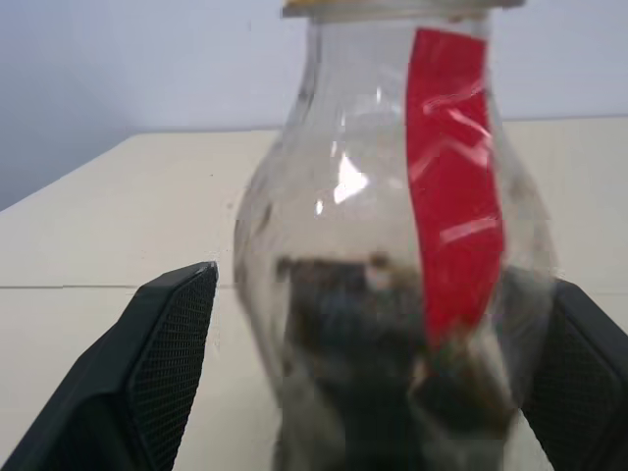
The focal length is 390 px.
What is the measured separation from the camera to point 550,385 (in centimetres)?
7.3

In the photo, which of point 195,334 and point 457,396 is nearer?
point 457,396

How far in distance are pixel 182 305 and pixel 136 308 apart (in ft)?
0.04

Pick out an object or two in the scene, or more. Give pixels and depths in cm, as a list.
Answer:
- dark drink (372, 344): 6.6 cm

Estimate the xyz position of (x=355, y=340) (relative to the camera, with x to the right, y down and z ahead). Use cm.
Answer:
(0.7, 1.8, 6.7)

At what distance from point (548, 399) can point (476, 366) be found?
0.92 inches

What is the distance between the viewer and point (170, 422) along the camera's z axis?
2.89 inches

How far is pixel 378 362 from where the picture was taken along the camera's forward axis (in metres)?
0.06

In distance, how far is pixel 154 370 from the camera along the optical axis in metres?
0.06

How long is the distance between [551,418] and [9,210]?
1.507 ft

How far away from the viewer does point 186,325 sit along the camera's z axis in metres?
0.08

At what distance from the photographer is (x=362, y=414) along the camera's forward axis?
63 millimetres

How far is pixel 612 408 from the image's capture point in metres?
0.06

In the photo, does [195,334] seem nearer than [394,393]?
No

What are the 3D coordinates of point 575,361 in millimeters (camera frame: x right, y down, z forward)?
(46, 22, 68)

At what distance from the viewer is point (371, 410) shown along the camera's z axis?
0.205 feet
